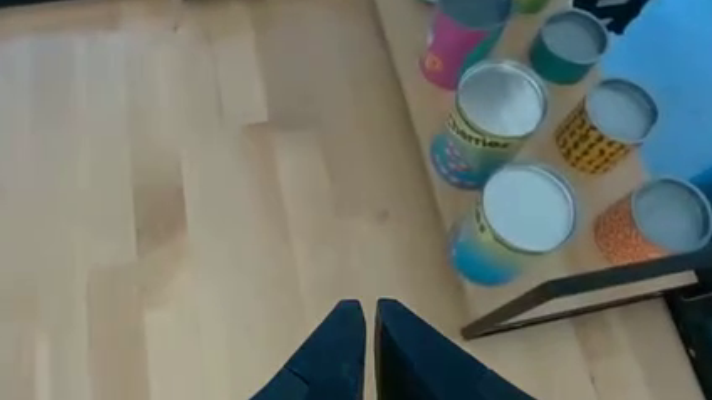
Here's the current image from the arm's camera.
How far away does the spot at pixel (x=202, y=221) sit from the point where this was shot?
50.2cm
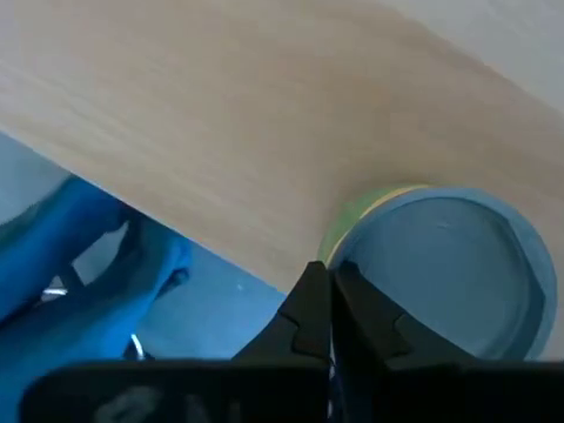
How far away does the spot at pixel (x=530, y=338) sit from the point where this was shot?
10.9cm
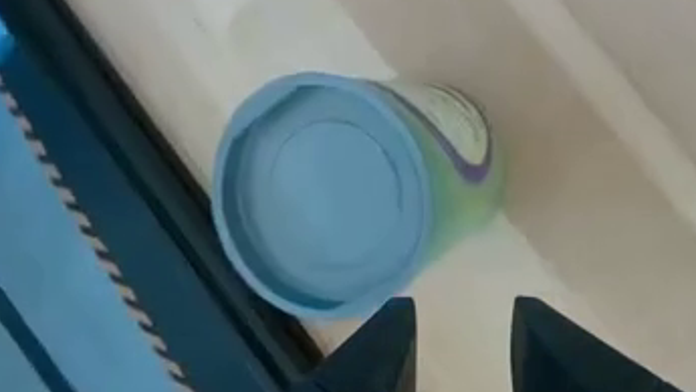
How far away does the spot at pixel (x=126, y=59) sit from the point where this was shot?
29.1cm
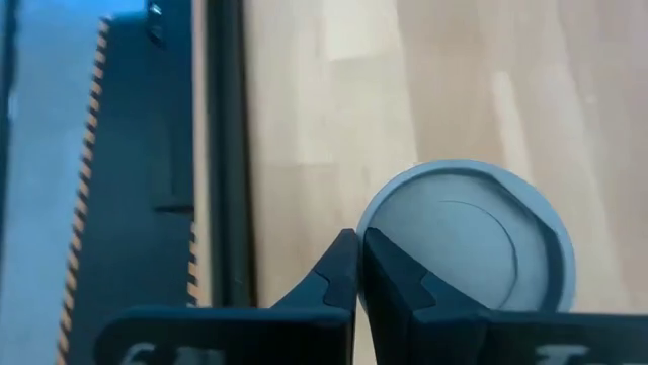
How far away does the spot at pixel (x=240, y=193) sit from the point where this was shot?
17.2cm
